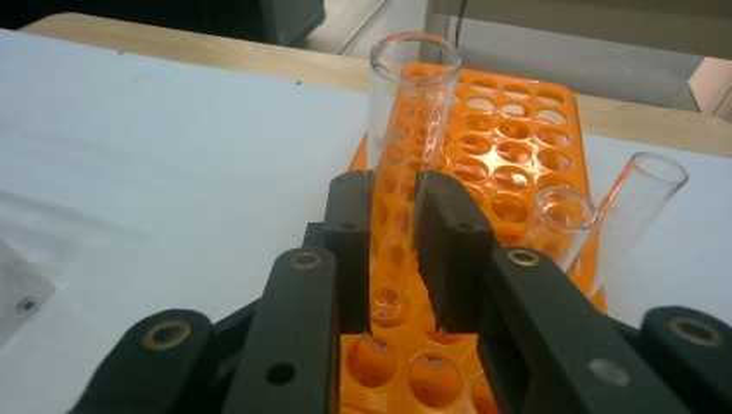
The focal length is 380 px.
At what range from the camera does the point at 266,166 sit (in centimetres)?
27.2

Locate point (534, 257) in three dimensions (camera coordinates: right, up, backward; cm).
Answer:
(3.4, -1.0, -7.6)

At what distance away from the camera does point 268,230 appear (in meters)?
0.233

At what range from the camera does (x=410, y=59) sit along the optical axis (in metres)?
0.078

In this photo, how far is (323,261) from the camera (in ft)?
0.241

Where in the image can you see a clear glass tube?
(406, 130)

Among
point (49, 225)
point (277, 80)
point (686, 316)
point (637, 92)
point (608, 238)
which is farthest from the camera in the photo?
point (637, 92)

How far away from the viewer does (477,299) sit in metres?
0.081

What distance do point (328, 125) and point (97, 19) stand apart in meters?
0.402

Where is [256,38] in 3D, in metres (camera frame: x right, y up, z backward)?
(-0.421, 0.649, -1.443)

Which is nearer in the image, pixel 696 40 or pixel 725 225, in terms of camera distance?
pixel 725 225

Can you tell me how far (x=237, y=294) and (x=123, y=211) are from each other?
0.105 m

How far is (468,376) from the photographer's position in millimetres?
130

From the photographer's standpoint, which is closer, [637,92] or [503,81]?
[503,81]

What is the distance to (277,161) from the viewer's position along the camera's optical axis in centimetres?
27.6

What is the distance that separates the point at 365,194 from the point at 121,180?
0.796ft

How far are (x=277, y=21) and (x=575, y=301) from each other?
1.683 meters

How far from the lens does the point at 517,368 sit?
0.068 meters
